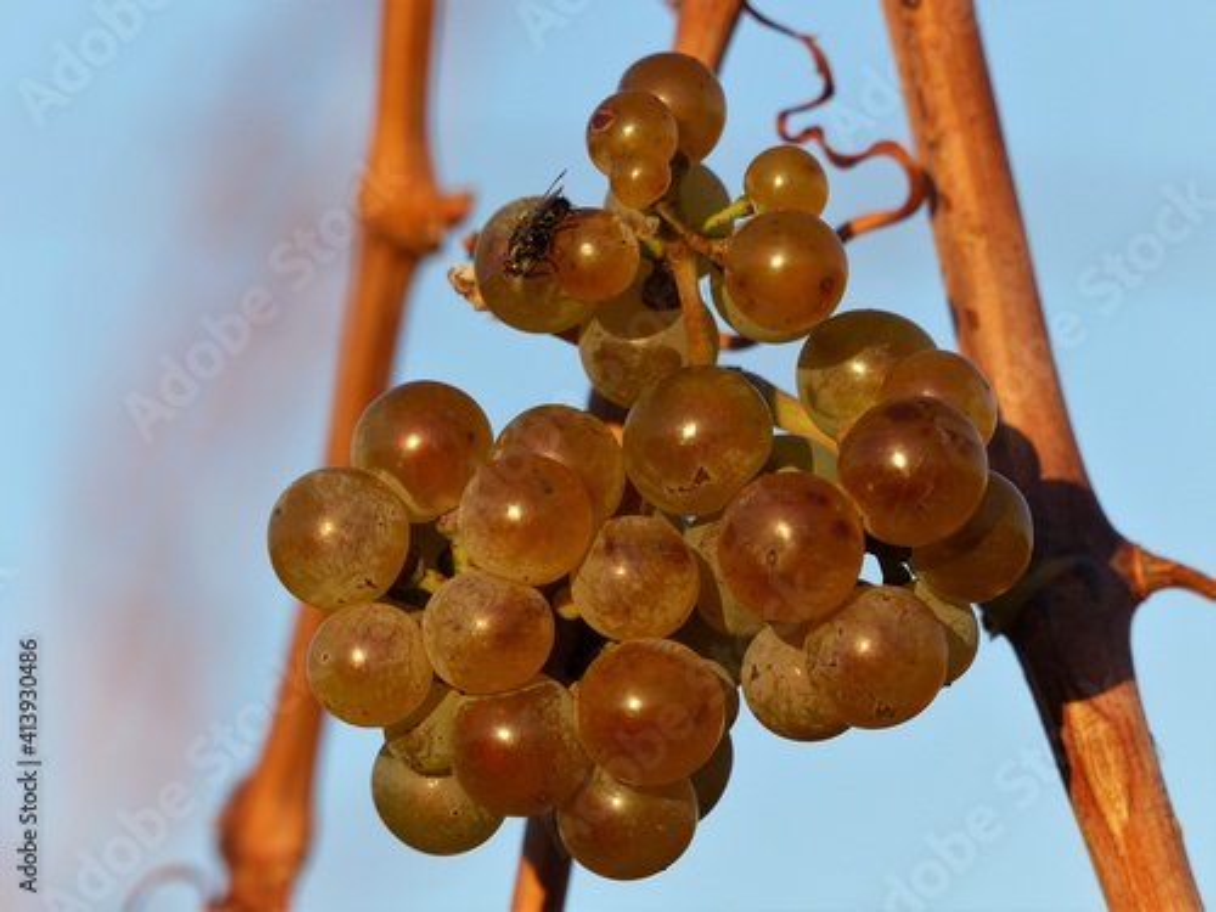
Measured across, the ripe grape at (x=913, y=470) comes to 0.5 in.
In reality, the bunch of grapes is 2.6 in wide.
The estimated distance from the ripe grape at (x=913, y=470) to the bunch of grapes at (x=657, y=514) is 1.2 in.
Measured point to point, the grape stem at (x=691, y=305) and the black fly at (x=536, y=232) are 0.6 in apart.
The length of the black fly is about 0.4 in.
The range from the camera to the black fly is 9.7 in.
